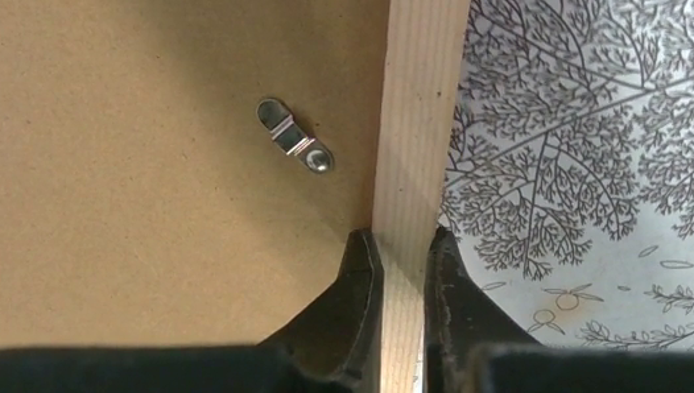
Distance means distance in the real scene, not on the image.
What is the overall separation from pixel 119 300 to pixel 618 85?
0.16 m

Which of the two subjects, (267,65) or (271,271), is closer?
(267,65)

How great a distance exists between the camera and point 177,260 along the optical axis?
176 mm

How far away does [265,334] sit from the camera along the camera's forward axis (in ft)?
0.28

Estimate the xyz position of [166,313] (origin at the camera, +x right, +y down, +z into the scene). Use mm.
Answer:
(-56, 37, 189)

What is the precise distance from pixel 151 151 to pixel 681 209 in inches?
5.65

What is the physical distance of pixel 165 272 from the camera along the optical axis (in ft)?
0.59

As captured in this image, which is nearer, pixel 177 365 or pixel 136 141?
pixel 177 365

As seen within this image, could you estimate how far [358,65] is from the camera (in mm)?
135

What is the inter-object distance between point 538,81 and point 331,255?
7.4cm

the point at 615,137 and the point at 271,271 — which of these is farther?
the point at 271,271

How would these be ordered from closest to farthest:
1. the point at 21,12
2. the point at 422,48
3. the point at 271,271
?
the point at 422,48 → the point at 21,12 → the point at 271,271

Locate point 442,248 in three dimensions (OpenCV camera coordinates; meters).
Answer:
(0.023, 0.012, 0.133)

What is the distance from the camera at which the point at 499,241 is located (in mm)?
162

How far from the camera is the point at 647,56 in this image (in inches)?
5.02

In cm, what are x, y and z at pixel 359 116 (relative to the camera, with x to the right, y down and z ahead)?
(0.3, -2.0, 14.1)

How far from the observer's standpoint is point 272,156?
0.495 ft

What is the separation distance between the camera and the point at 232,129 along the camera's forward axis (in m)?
0.15

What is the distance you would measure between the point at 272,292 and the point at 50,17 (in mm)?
93

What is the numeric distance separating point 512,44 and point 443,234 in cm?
5.0

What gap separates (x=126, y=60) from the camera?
146 mm

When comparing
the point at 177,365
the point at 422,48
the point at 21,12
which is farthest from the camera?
the point at 21,12

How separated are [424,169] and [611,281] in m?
0.07
